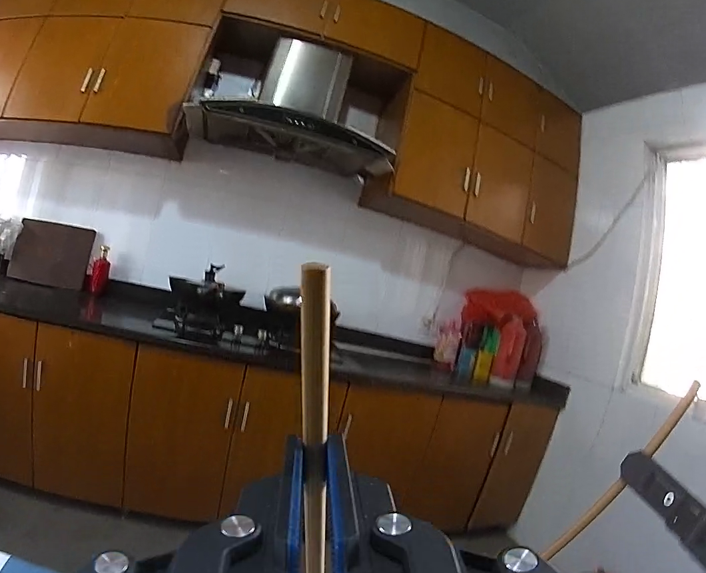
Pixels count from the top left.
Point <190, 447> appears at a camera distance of 1.29 m.
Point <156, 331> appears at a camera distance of 1.30 m.
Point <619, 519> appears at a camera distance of 1.30 m.
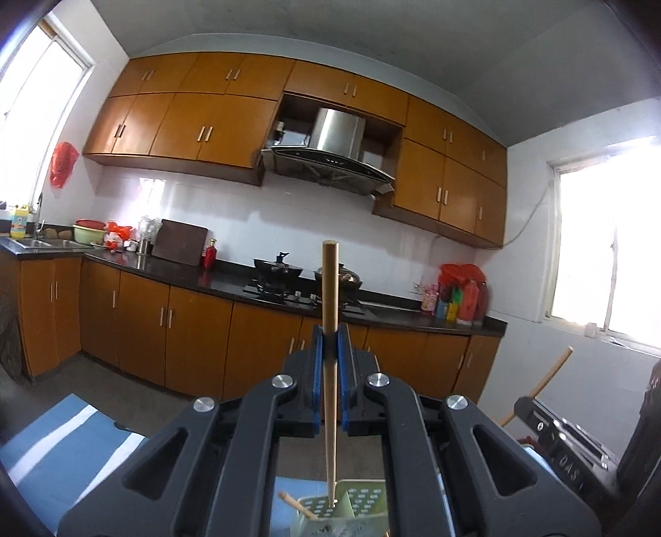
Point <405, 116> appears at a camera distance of 1.61 m.
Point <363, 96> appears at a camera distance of 1.54 m.
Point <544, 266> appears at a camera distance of 1.36 m.
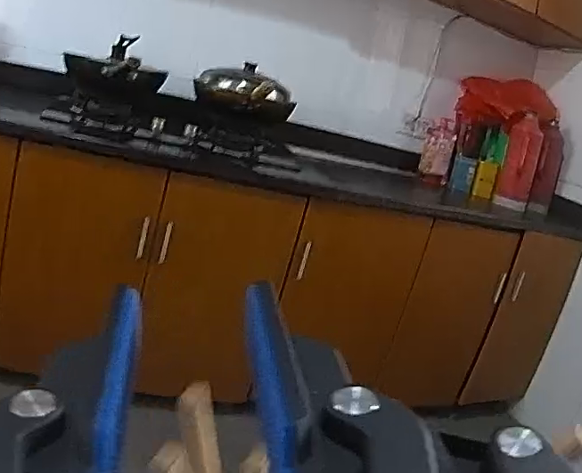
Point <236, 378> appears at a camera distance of 1.61 m.
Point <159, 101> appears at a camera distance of 1.74 m.
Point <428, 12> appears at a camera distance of 2.04 m.
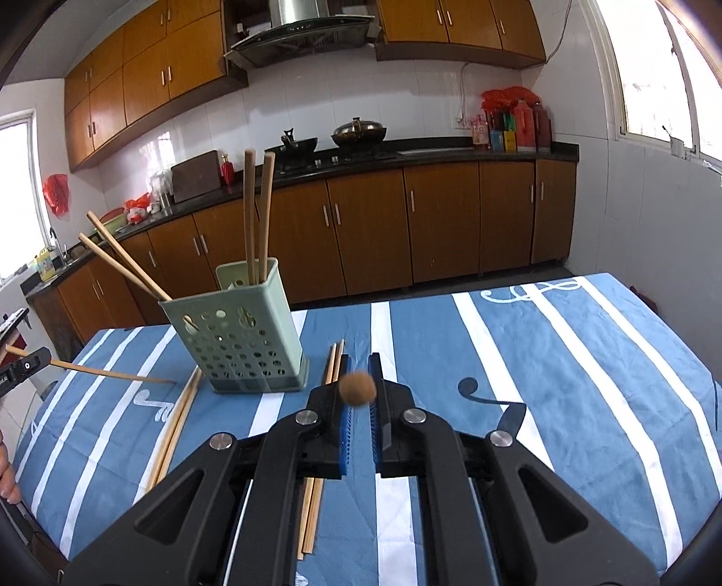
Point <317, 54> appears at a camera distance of 1.36 m.
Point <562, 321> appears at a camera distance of 0.33 m.
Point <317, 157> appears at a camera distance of 1.54 m.
